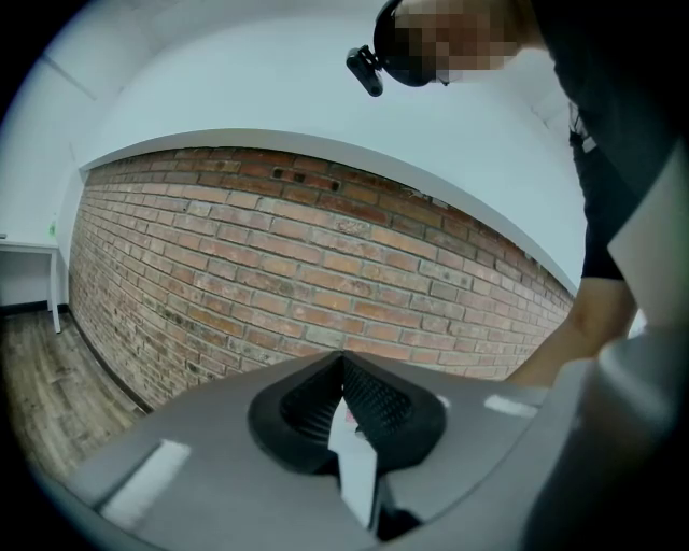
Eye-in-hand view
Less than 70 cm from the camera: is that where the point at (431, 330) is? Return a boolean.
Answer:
true
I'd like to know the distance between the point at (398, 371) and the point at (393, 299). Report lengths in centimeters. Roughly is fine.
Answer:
Close to 43 cm.
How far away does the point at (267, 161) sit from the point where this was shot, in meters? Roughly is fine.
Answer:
About 0.44 m from the camera.
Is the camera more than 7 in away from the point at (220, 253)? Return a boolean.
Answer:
true
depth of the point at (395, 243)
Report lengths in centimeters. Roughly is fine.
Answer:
48 cm or so.
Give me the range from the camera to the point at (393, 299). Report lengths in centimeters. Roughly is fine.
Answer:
It's 48 cm away.
